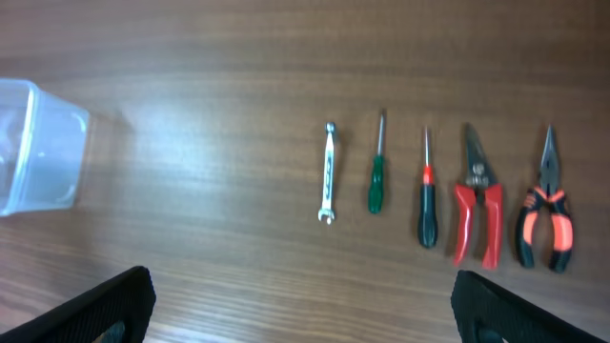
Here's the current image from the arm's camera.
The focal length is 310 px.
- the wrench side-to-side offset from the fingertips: right: 2.8 cm
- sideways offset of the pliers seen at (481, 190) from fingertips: right: 21.1 cm
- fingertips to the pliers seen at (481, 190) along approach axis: 25.2 cm
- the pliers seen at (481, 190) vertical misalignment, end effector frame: down: 10.1 cm
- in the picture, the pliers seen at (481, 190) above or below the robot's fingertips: above
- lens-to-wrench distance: 40.1 cm
